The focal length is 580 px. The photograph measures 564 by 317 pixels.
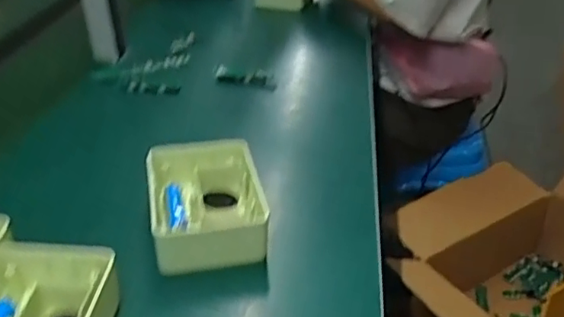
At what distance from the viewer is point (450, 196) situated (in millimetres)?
1166

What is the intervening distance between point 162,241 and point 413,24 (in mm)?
734

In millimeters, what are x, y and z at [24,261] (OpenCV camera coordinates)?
(-215, 86, 486)

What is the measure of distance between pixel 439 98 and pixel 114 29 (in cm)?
62.4

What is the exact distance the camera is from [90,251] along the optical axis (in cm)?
48.4

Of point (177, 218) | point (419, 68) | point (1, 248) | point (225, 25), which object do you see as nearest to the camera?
point (1, 248)

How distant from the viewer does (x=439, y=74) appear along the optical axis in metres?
1.085

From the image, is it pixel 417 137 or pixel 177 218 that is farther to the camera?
pixel 417 137

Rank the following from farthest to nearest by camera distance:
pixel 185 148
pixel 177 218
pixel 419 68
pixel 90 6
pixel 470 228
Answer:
pixel 470 228 > pixel 419 68 > pixel 90 6 > pixel 185 148 > pixel 177 218

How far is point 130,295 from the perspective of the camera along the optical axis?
0.507 meters

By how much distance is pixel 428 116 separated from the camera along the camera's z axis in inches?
47.67

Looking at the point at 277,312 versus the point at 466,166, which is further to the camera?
the point at 466,166

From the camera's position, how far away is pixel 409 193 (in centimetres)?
127.9

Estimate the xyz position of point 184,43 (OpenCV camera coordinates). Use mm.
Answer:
(-168, -198, 999)

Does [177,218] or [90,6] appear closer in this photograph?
[177,218]

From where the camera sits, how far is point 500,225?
111.3 cm

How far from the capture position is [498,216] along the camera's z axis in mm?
1186

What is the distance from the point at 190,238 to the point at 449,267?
0.738 m

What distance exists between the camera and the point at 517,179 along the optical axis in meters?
1.208

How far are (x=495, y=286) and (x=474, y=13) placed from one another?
53.4 cm

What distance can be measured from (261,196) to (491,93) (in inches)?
30.37

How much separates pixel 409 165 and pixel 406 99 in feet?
0.503

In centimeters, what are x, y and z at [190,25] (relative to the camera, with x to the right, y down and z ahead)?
(-21.7, -31.4, 137.5)
